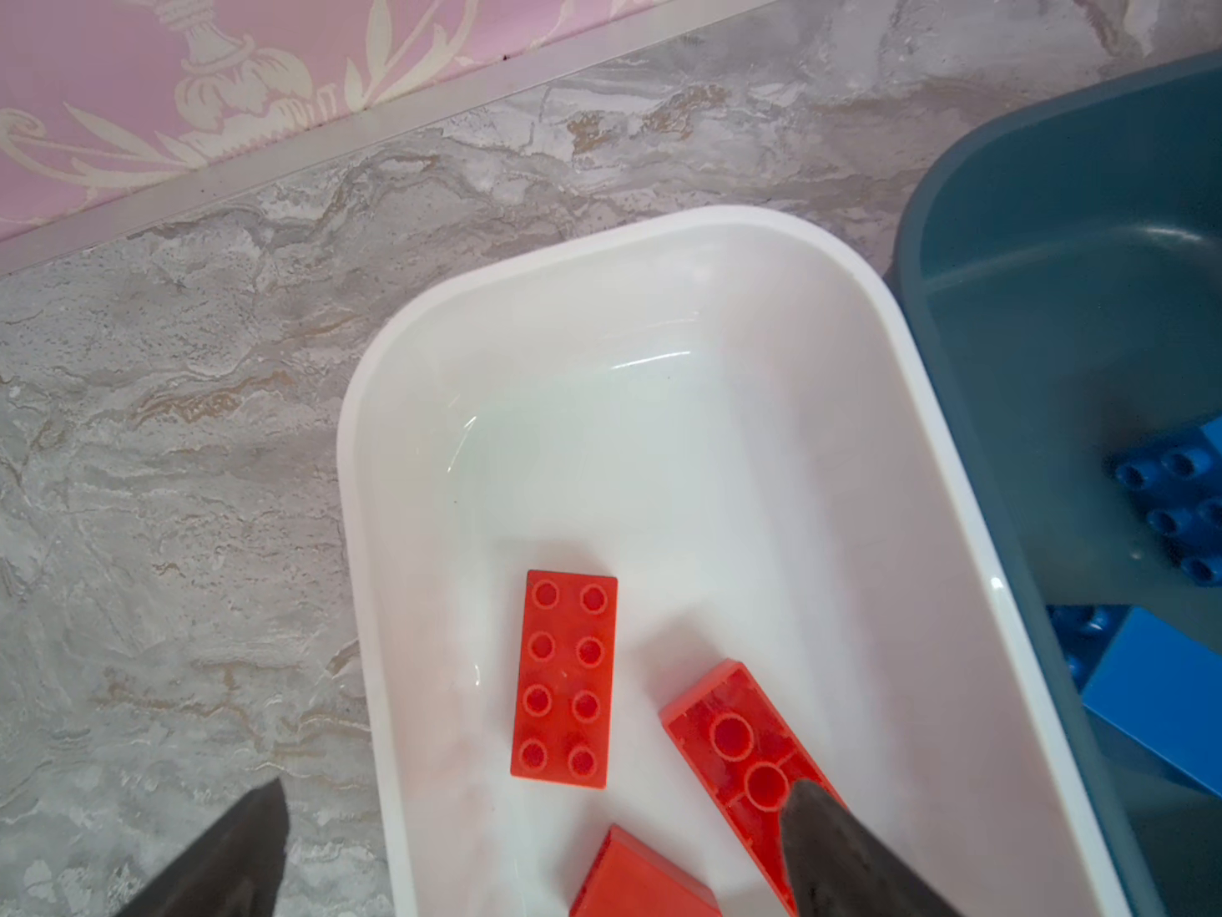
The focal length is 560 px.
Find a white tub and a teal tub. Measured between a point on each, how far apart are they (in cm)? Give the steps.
White tub: pixel (648, 405), depth: about 21.8 cm
Teal tub: pixel (1116, 276), depth: about 20.6 cm
Difference in the image plane: about 17.5 cm
Depth difference = 21.8 - 20.6 = 1.2 cm
Total distance = sqrt(difference in the image plane^2 + depth difference^2) = sqrt(17.5^2 + 1.2^2) = 17.5 cm
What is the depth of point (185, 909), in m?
0.069
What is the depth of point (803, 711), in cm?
19.5
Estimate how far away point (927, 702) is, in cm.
16.9
